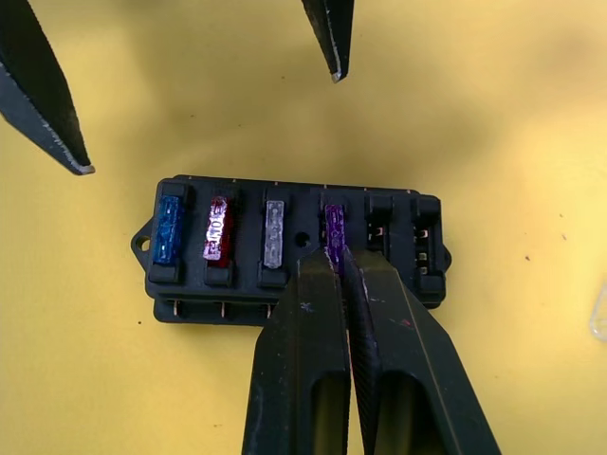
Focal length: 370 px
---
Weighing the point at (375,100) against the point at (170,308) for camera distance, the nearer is the point at (170,308).
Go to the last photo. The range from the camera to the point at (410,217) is 12 cm.
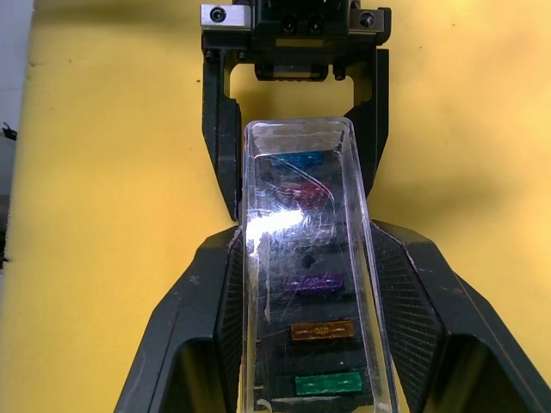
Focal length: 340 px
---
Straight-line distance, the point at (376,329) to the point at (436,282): 3 cm.
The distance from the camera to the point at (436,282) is 7 cm.
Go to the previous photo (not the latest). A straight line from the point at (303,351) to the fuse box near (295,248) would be 6 cm long.
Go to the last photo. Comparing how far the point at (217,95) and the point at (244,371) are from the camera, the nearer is the point at (244,371).
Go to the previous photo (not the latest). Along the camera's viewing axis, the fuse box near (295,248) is 11 cm out.
